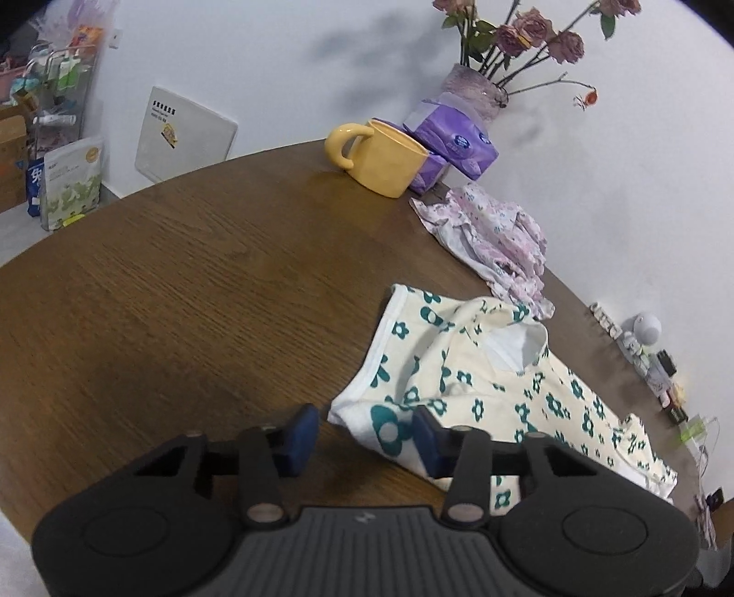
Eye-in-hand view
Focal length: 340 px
Where along the depth axis is point [514, 90], counting from the camera?
Answer:
0.534 meters
In terms of distance from the camera, by what margin does the fuzzy pink vase located at [473, 92] exceed the brown table located at [184, 276]?
Answer:
0.290 meters
Depth of point [596, 82] from the viewer?
Answer:
0.448 meters
the camera and point [531, 175] more than 0.4 meters apart? Yes or no?
Answer:
yes
Between point [493, 252] and point [524, 230], which is at greater depth?
Answer:
point [524, 230]
What's the distance between the brown table located at [184, 276] and the fuzzy pink vase located at [473, 92]?
Answer:
0.573 meters
From the camera, how far is point [345, 53]?
Answer:
0.586 meters
Need depth of point [498, 53] from the camera.
Answer:
0.416 meters
